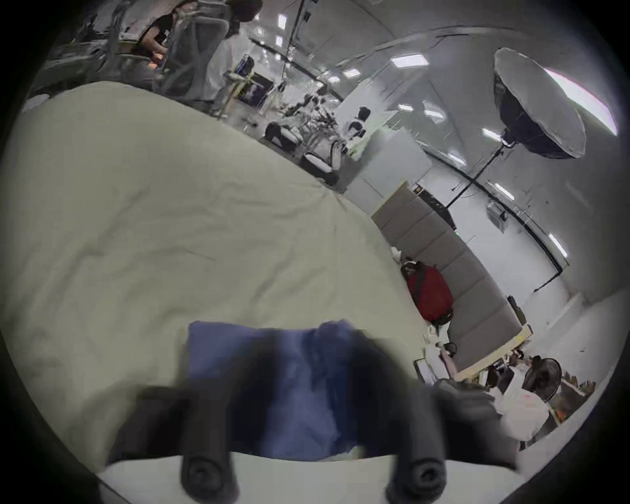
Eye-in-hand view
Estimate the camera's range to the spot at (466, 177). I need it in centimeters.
523.5
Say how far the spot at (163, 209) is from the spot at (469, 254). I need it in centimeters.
109.6
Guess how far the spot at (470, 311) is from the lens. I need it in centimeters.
62.8
